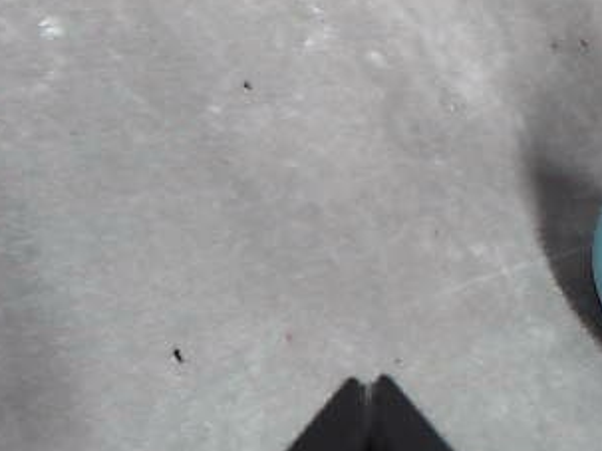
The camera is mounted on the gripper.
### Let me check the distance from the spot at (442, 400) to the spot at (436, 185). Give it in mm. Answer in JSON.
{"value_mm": 99}

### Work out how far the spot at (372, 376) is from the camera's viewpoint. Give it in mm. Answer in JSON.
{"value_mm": 349}

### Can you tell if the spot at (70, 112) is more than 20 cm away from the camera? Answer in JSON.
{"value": true}

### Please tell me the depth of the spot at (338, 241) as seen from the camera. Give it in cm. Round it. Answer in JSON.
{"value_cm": 37}

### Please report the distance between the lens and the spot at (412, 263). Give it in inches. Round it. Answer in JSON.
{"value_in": 15}

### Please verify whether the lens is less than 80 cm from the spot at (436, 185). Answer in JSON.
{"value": true}

